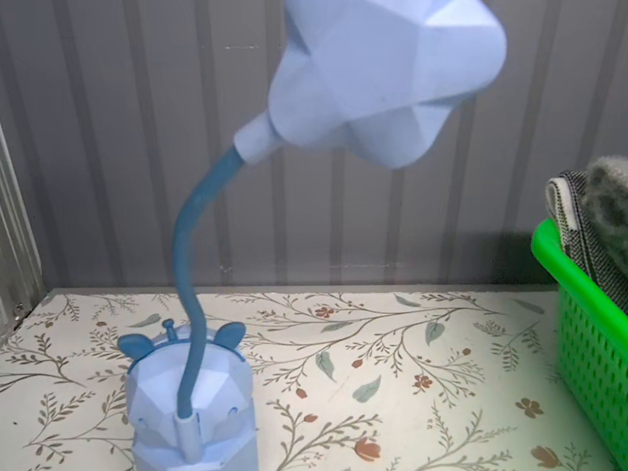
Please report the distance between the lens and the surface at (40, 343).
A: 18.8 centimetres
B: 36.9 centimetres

B

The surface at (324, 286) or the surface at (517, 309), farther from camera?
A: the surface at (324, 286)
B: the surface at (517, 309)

A

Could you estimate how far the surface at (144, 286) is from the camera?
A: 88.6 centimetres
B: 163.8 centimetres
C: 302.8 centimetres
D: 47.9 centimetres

D

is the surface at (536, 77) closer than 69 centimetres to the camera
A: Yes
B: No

A

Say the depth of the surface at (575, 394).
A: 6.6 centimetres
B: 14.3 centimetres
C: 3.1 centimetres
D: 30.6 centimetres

D

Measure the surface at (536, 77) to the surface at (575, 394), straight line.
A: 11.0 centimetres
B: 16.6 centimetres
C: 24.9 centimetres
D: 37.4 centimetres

C

